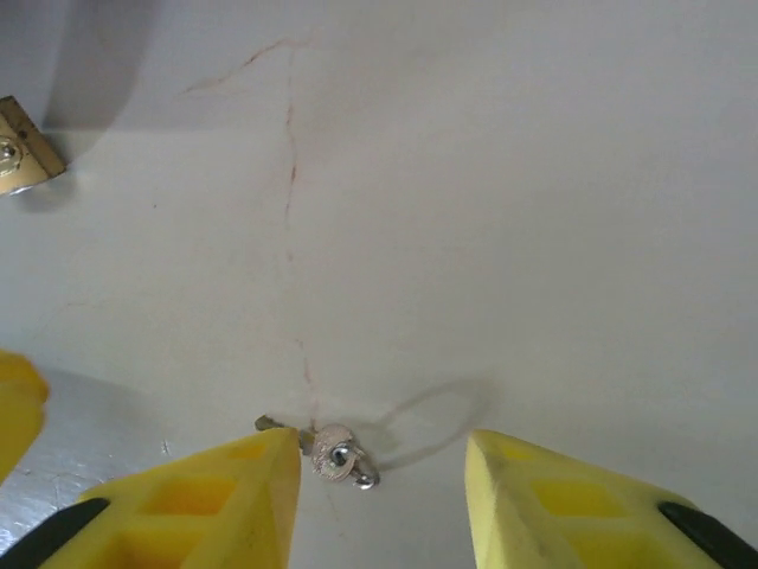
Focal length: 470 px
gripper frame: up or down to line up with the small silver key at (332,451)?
down
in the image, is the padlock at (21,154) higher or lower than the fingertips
higher
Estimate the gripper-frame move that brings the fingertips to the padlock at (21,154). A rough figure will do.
11 cm left / 4 cm up / 8 cm forward
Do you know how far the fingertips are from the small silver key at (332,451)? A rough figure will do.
5 cm
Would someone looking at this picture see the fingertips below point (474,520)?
no
